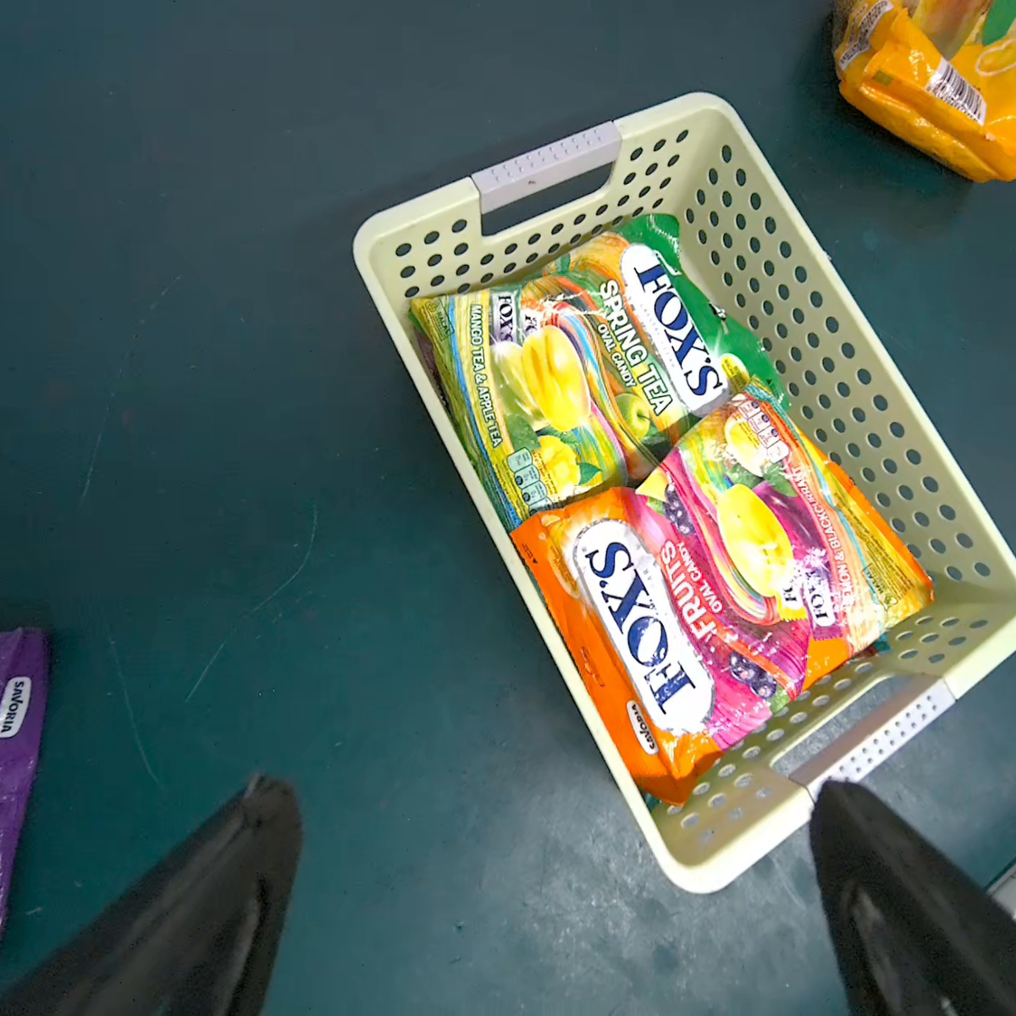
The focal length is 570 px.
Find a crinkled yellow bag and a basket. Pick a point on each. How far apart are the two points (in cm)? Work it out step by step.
Crinkled yellow bag: pixel (934, 65), depth ~ 35.8 cm
Basket: pixel (692, 167), depth ~ 32.1 cm
Gap across the image ~ 18.1 cm
Depth gap = 35.8 - 32.1 = 3.7 cm
Straight-line distance = sqrt(gap across the image**2 + depth gap**2) = sqrt(18.1**2 + 3.7**2) = 18.5 cm
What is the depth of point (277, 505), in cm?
29.6
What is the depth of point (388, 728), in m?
0.28
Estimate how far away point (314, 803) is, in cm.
27.0
